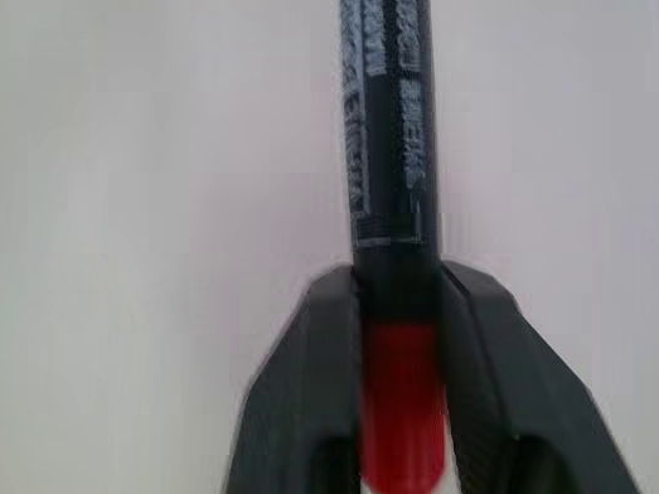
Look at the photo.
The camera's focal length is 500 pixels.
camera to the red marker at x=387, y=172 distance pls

3.2 in.

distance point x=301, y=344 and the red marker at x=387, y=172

1.3 in.

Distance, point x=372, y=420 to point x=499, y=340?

1.2 in.

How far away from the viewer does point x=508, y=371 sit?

2.5 in.

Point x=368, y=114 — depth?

3.2 in.

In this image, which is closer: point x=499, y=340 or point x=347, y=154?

Point x=499, y=340.

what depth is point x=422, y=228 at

3.3 in.

